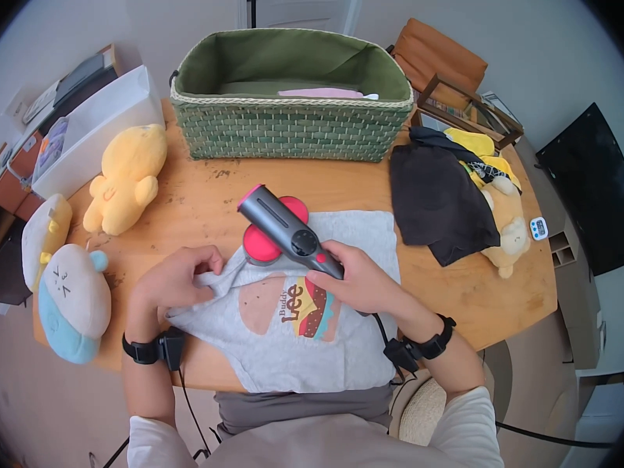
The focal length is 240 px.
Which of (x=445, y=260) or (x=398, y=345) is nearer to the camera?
(x=398, y=345)

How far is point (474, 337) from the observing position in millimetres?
387

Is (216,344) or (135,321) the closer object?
(135,321)

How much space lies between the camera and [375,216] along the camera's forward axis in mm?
421

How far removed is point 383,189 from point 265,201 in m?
0.257

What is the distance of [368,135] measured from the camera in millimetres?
386

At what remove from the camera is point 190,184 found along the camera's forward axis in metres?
0.416

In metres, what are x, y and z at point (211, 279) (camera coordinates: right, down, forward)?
(-0.150, 0.067, 0.332)

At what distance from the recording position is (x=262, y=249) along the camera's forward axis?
0.344 metres

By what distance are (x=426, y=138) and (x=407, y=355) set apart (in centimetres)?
43.0

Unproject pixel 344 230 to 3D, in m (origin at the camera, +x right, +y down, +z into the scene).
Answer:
(0.058, -0.007, 0.417)

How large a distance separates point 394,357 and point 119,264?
50.9 centimetres

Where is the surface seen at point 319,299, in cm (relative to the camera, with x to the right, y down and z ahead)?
(1.3, 10.4, 37.2)

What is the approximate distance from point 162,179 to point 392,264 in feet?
1.558

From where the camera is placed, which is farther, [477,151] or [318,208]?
[477,151]

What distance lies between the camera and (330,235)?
1.362ft

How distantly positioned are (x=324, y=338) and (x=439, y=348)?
0.586 ft

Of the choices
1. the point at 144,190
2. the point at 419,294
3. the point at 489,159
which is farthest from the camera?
the point at 489,159

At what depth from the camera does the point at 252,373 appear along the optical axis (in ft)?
1.041

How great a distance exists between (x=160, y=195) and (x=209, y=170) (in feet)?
0.377

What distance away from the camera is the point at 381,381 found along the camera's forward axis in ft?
1.135

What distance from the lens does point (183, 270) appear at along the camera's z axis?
0.944 ft

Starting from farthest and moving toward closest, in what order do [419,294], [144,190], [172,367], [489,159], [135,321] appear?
1. [489,159]
2. [419,294]
3. [144,190]
4. [172,367]
5. [135,321]
